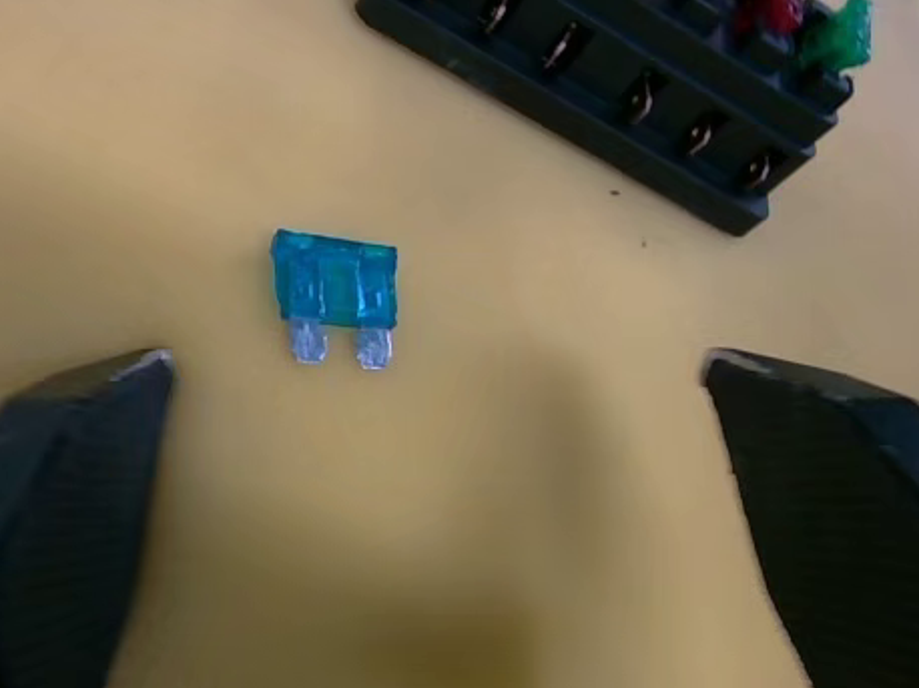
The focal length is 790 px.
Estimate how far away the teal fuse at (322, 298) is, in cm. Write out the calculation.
True span: about 1.7 cm
Edge pixels: (275, 294), (395, 306)
Apparent span = sqrt((395 - 275)^2 + (306 - 294)^2) = 121 px
Depth = focal length * true span / apparent span = 790 * 1.7 / 121 = 11.1 cm
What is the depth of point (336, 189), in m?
0.131
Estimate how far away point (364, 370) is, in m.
0.114
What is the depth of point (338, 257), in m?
0.114
